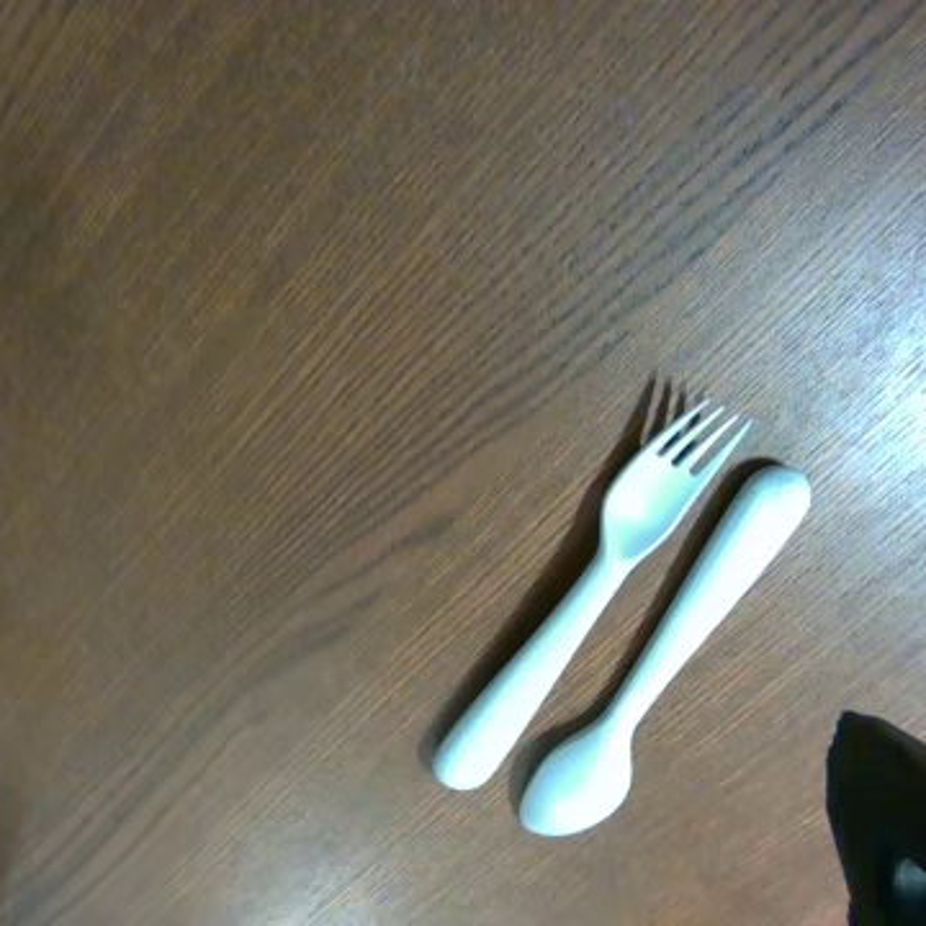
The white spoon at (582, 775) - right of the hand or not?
yes
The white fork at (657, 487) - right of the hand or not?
yes
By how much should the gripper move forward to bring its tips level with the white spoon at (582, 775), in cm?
about 14.8 cm
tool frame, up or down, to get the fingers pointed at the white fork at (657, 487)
down
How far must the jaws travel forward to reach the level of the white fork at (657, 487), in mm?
about 157 mm
